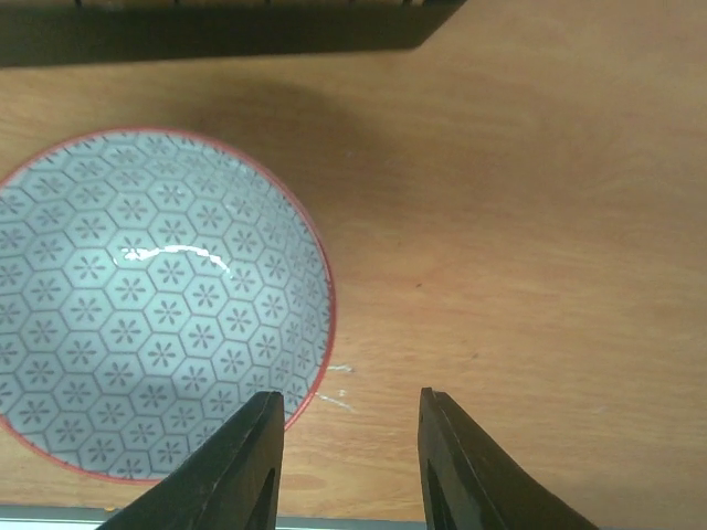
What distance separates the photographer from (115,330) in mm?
170

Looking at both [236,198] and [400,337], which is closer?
[236,198]

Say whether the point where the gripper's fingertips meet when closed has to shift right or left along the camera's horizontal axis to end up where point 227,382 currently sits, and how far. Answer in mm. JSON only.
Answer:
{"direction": "left", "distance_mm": 51}

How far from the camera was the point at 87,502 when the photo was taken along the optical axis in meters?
0.207

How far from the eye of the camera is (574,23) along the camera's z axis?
0.749 feet

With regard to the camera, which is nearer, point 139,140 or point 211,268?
point 139,140

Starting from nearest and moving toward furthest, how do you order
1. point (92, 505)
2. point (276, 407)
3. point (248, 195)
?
point (276, 407)
point (248, 195)
point (92, 505)

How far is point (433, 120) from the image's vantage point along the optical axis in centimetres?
22.0

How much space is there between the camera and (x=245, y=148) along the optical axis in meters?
0.204

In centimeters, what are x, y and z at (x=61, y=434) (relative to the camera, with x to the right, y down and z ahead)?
(-9.7, 5.8, 14.4)

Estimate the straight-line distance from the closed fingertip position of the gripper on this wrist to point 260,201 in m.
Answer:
0.091

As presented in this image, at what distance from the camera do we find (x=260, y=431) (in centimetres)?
7.2

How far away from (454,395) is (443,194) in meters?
0.112

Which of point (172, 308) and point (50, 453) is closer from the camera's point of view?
point (50, 453)

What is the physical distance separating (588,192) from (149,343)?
23.7 centimetres

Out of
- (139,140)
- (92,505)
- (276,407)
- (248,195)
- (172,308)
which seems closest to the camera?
(276,407)

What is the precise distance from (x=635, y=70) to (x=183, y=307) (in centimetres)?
26.7

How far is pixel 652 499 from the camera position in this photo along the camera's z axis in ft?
0.931

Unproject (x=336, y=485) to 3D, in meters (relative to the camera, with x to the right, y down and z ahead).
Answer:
(-0.008, 0.122, 0.237)

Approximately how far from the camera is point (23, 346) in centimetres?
14.8

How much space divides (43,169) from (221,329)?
86 millimetres

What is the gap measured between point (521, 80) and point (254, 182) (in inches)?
6.34

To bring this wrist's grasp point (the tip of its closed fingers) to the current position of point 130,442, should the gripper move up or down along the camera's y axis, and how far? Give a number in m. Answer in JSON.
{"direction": "down", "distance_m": 0.030}

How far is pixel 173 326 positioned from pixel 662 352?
0.934 feet

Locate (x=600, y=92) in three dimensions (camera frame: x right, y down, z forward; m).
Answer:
(0.138, -0.093, 0.237)

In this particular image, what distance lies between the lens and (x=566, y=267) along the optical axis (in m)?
0.247

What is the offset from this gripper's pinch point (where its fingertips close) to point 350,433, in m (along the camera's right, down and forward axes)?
(0.000, 0.059, 0.139)
